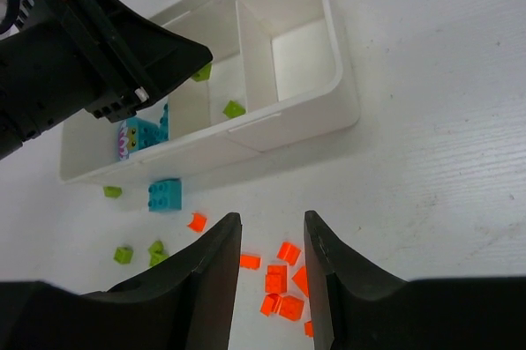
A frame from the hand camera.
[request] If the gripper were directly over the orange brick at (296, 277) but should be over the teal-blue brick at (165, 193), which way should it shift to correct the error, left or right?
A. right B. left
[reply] B
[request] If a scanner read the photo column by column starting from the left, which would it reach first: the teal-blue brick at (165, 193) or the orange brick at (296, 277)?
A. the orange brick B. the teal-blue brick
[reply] B
